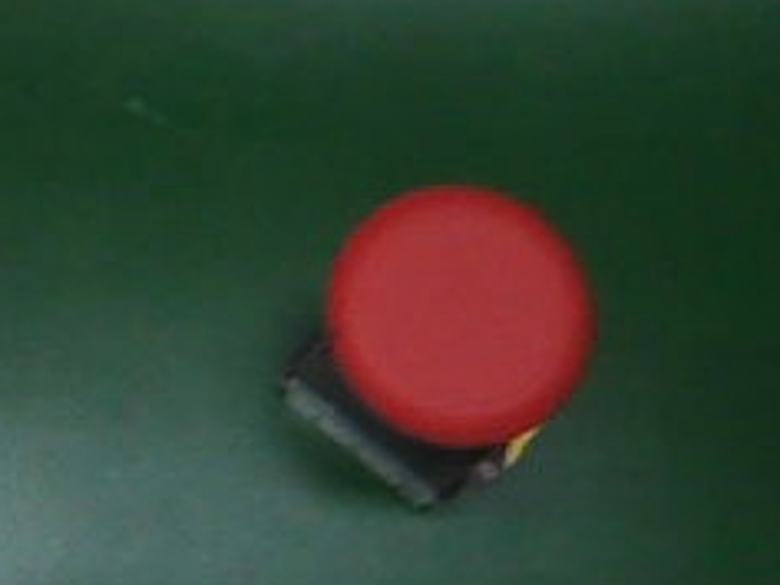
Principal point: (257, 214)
Using the camera axes x right, y up, z backward, what are the x, y, z coordinates of the red button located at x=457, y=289 in inches? [1.2, -0.4, -9.5]
